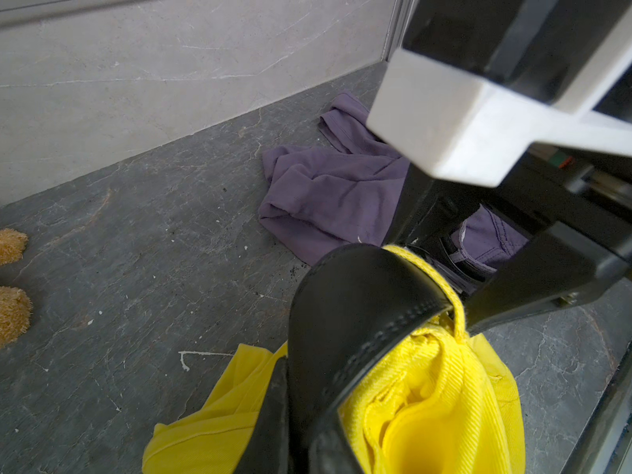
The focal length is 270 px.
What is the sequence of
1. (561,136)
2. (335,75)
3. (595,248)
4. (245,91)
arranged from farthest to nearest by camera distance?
(335,75), (245,91), (595,248), (561,136)

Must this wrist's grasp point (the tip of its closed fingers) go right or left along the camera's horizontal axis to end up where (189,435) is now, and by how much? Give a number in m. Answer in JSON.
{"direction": "left", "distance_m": 0.106}

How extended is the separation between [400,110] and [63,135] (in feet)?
1.878

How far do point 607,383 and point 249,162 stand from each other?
23.16 inches

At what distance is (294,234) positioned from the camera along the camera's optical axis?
1.327 ft

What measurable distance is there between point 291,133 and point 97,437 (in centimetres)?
52.3

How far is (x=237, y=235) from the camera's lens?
0.414m

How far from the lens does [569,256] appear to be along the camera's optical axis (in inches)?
4.17

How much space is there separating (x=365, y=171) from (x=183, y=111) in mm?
377

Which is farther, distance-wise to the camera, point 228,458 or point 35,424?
point 35,424

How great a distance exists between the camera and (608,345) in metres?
0.377

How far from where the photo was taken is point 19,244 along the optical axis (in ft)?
1.156

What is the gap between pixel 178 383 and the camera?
1.000 ft

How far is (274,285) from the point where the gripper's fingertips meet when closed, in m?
0.285

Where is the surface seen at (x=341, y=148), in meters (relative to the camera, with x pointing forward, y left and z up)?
(0.538, -0.051, 0.170)

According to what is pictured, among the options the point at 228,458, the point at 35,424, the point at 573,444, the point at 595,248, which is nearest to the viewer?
the point at 595,248

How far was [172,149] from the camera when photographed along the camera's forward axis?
502mm

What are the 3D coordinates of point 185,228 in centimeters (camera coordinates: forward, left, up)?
(41.1, 20.9, 1.3)

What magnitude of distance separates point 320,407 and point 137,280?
39.2 centimetres

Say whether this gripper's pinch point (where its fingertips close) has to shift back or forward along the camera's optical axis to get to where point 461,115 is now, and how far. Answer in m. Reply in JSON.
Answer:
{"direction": "back", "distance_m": 0.042}

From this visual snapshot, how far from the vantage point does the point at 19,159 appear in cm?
39.1

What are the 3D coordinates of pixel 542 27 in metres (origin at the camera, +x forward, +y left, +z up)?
(0.049, -0.041, 0.036)

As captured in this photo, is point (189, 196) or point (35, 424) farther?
point (189, 196)

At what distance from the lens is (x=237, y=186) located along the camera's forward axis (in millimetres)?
467

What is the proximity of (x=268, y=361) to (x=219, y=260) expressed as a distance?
16.1 centimetres

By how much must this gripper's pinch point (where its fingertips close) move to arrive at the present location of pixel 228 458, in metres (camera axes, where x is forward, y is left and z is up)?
(0.124, 0.067, -0.124)

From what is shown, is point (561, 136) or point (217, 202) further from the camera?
point (217, 202)
